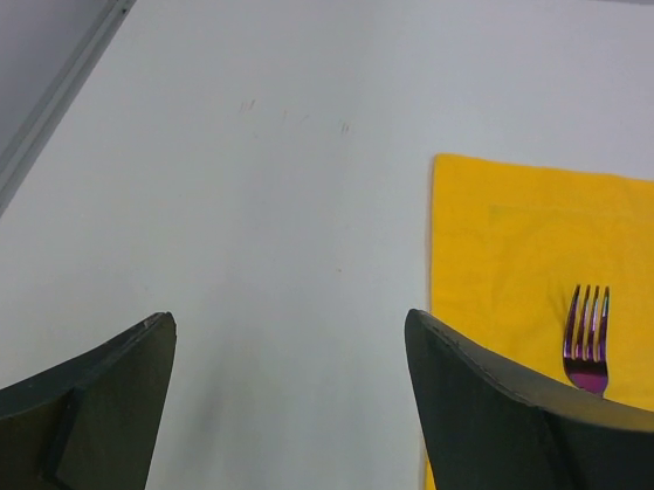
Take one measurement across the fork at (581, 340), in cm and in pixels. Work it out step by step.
Actual size ≈ 2.7 cm
Opposite edges: (564, 340), (606, 341)
Apparent size = √((606 - 564)² + (341 - 340)²) = 42 px
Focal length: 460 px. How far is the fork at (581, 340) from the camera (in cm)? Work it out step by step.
Distance = focal length · actual size / apparent size = 460 · 2.7 / 42 = 29.6 cm
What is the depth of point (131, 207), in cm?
35.8
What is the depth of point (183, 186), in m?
0.37
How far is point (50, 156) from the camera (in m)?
0.39
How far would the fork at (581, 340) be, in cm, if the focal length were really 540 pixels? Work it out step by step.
Distance = focal length · actual size / apparent size = 540 · 2.7 / 42 = 34.7 cm
